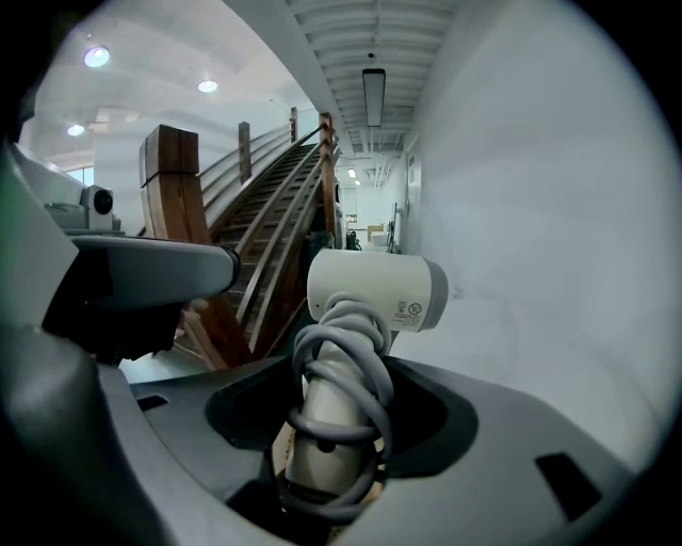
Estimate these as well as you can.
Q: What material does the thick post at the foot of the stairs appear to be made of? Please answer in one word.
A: Wood
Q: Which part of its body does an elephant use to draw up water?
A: Its trunk
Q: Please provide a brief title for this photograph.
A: Robot's view down a white corridor
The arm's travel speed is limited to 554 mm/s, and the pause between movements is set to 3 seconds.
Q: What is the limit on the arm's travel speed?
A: The arm's travel speed is limited to 554 mm/s.
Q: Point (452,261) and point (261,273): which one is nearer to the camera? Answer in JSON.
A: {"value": "point (261,273)"}
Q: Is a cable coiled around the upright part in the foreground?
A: Yes, a grey cable is coiled around it.
